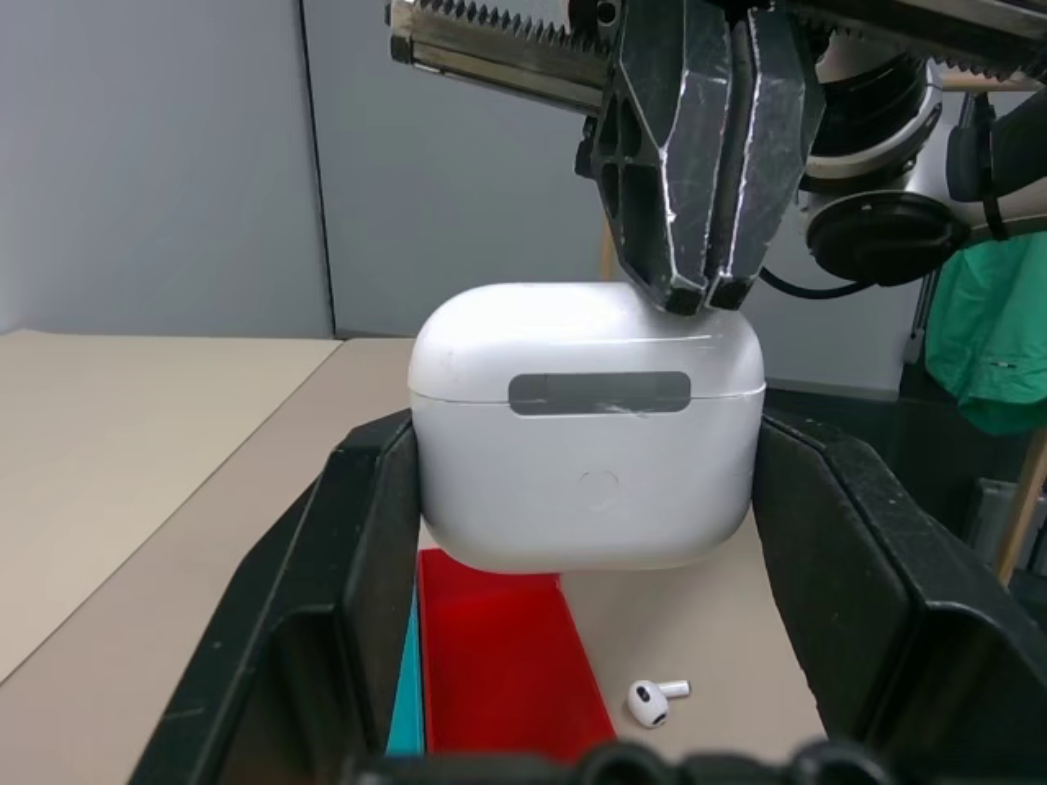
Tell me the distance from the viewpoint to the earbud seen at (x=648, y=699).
0.242m, roughly.
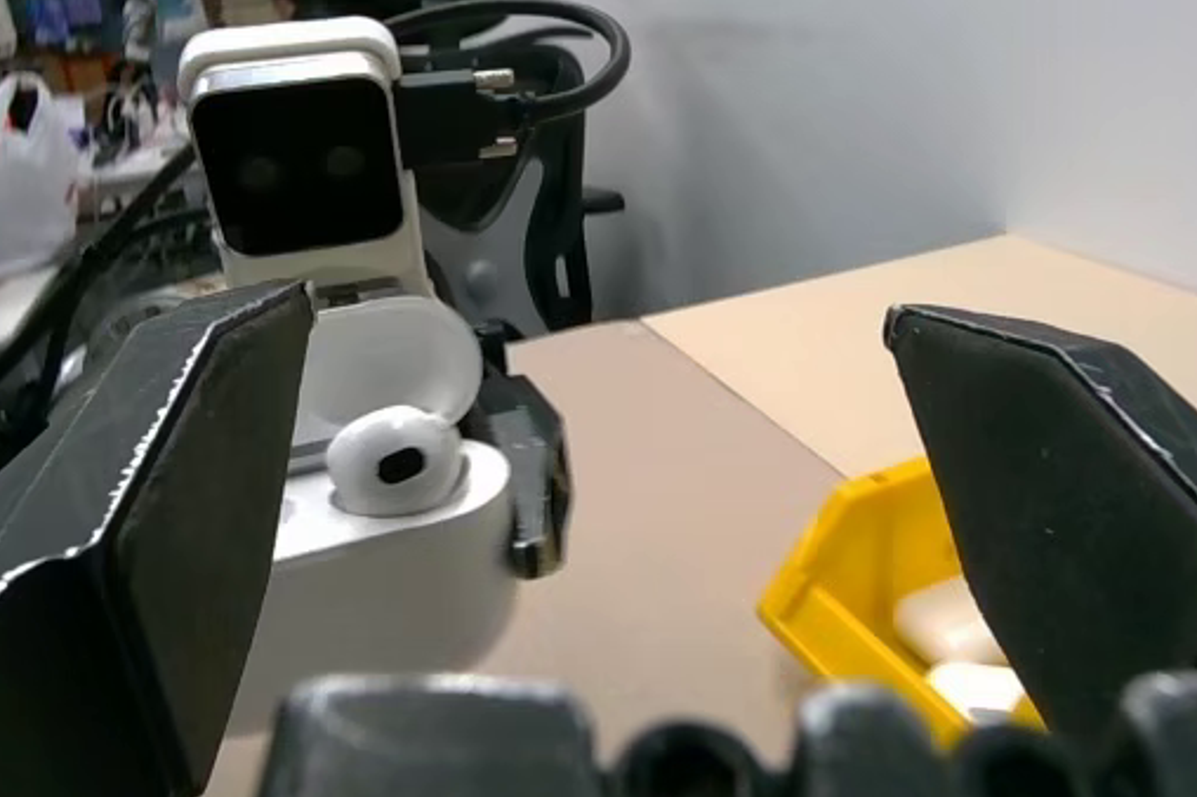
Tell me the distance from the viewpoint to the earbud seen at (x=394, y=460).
0.176m, roughly.
